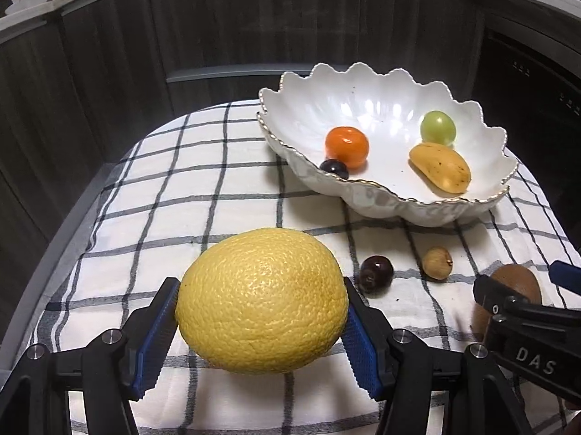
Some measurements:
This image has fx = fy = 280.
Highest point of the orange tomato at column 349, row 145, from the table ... 45mm
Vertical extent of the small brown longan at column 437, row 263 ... 20mm
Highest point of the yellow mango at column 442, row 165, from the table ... 46mm
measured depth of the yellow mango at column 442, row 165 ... 224mm
